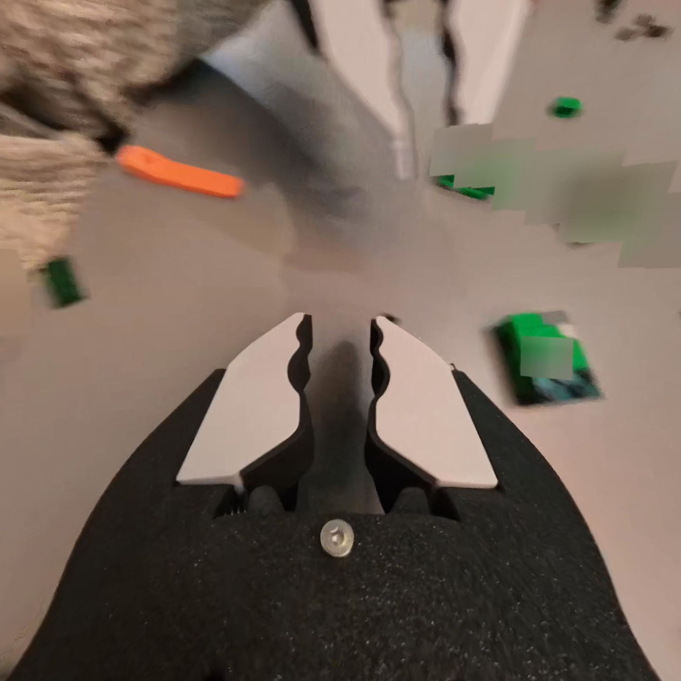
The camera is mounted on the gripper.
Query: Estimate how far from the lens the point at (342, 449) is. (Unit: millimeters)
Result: ~145 millimeters
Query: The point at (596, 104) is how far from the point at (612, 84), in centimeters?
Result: ~3.3 centimeters
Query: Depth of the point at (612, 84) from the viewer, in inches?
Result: ~9.6 inches
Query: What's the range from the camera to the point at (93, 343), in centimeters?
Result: ~15.6 centimeters
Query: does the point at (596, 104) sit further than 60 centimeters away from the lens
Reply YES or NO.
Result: NO
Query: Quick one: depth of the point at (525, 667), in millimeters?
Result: ~37 millimeters
